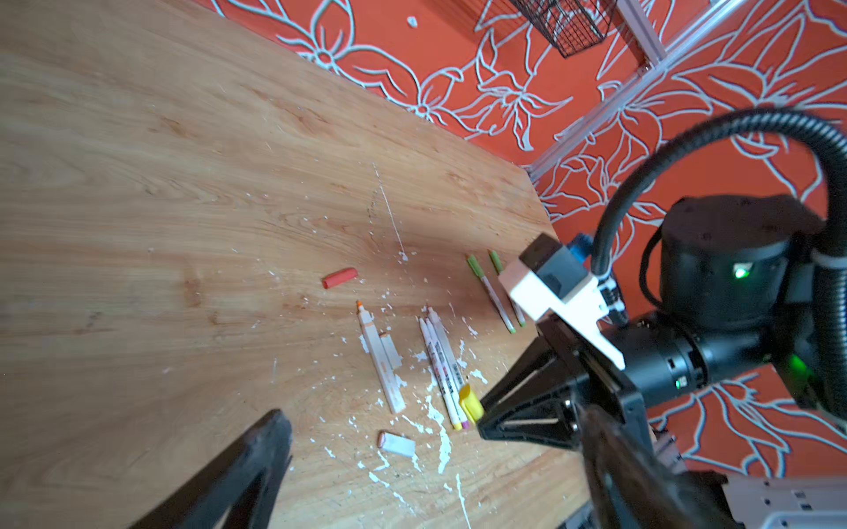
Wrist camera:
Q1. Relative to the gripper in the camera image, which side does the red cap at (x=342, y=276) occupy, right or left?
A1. Left.

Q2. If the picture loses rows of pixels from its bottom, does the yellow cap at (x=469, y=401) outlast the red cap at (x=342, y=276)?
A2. No.

